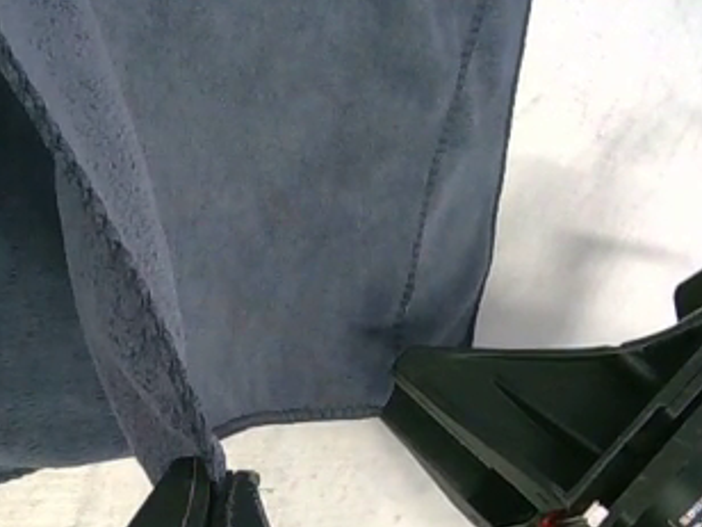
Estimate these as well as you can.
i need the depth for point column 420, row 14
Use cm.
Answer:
~34.7 centimeters
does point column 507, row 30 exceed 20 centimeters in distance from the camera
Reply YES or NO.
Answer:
YES
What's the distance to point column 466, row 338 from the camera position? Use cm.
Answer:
~43.9 centimeters
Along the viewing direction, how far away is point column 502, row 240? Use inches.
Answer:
~17.3 inches
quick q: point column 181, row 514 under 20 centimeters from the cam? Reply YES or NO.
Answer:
YES
